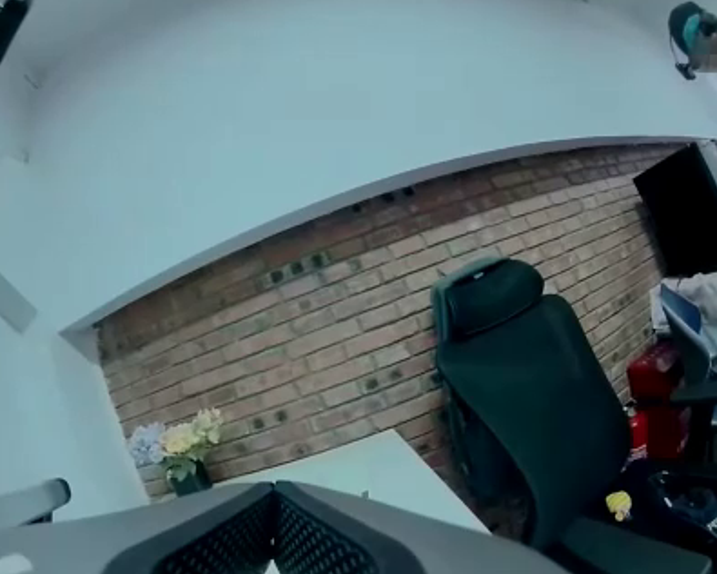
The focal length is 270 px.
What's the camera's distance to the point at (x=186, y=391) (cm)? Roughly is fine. 70
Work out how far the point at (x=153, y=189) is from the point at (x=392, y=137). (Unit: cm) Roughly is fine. 74
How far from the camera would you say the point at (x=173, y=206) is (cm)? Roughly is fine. 68
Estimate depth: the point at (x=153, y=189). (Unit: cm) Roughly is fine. 69
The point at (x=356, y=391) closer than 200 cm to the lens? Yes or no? Yes.
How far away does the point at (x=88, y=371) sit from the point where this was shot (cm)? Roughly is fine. 59
